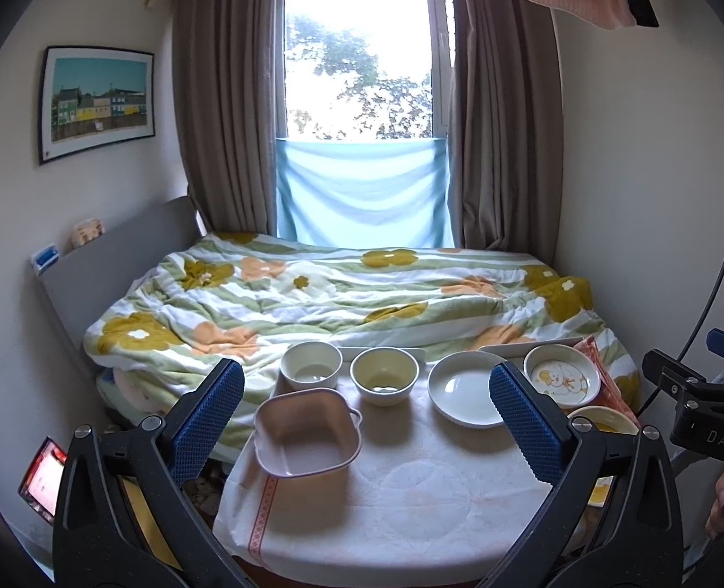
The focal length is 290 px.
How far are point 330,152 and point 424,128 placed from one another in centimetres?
56.4

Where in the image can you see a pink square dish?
(308, 432)

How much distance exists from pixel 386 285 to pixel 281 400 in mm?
837

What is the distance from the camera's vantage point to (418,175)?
5.089ft

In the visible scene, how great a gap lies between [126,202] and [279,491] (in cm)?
141.0

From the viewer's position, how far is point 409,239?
1.720 metres

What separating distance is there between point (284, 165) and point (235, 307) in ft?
3.083

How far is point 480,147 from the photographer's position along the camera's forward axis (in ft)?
4.199

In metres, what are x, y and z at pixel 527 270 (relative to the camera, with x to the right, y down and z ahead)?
(0.775, -0.105, 1.209)

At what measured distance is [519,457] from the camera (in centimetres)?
35.5

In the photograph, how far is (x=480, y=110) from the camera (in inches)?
45.86

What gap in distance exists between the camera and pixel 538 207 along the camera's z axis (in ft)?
4.357

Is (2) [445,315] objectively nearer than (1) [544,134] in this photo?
Yes

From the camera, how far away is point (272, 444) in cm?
39.3

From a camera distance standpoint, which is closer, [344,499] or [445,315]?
[344,499]

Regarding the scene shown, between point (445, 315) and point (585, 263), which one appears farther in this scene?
point (585, 263)

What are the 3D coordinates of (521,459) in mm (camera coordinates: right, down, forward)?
(245, 262, 351)

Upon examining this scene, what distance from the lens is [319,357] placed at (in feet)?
1.795

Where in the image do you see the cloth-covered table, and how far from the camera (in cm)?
(392, 500), 32.5 cm
